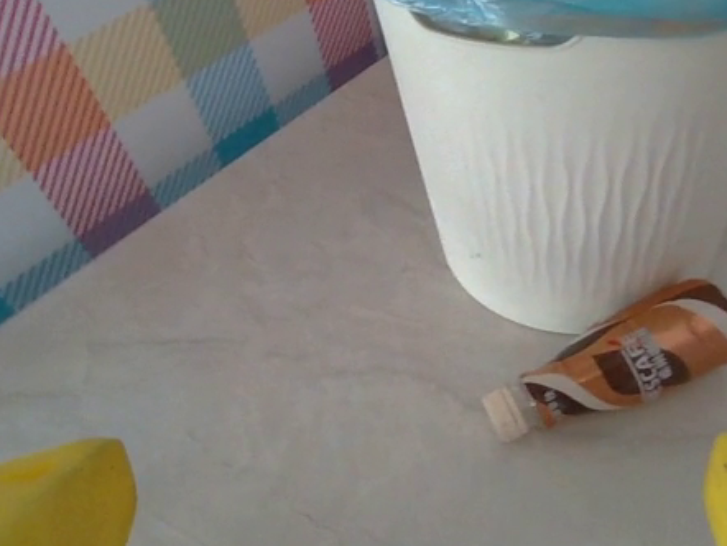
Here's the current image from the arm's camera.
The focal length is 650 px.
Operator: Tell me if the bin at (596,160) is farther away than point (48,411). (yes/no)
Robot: No
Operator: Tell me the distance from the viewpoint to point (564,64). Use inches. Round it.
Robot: Roughly 11 in.
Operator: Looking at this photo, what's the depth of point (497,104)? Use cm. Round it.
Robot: I'd say 32 cm.
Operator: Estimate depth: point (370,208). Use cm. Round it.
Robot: Depth: 60 cm.
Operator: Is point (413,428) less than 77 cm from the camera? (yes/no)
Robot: Yes
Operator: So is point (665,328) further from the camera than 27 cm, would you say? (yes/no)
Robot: Yes
